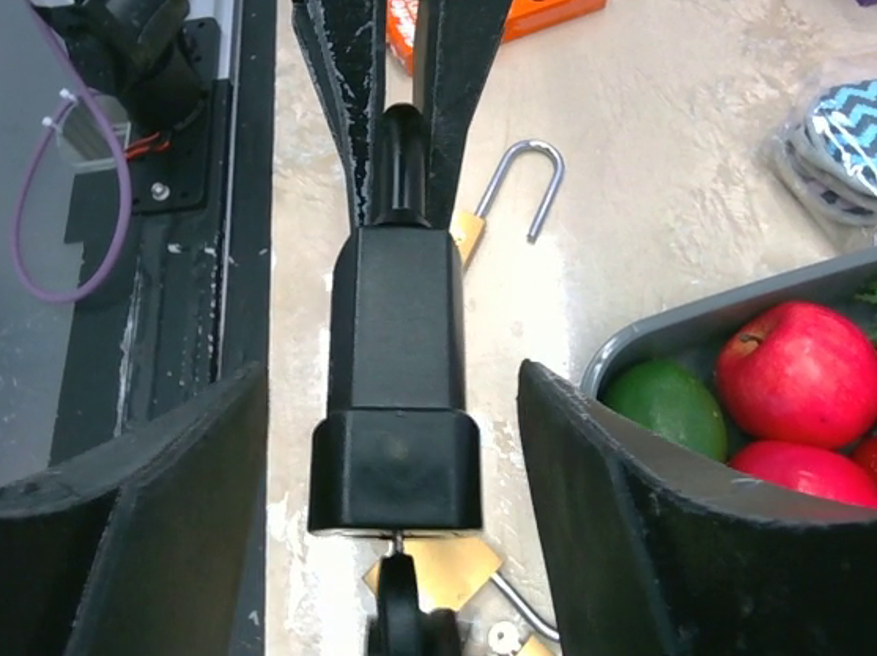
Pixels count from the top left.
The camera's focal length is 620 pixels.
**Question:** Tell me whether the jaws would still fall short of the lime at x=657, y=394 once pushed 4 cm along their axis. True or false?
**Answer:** true

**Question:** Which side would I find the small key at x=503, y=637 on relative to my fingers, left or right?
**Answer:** right

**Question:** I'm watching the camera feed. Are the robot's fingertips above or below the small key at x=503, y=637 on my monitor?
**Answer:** above

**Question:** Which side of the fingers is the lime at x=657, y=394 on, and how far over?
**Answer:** right by 138 mm

